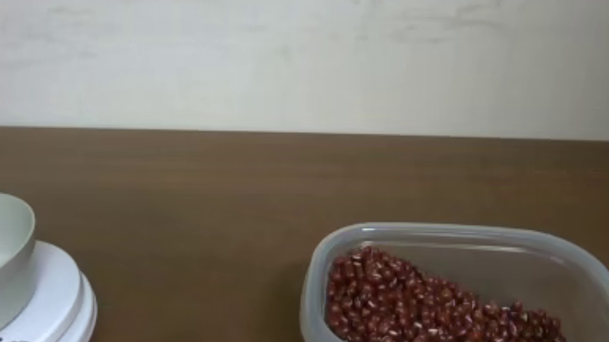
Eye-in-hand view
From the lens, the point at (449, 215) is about 18.4 in away.
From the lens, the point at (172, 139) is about 24.6 in away.
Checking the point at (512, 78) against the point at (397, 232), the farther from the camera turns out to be the point at (512, 78).
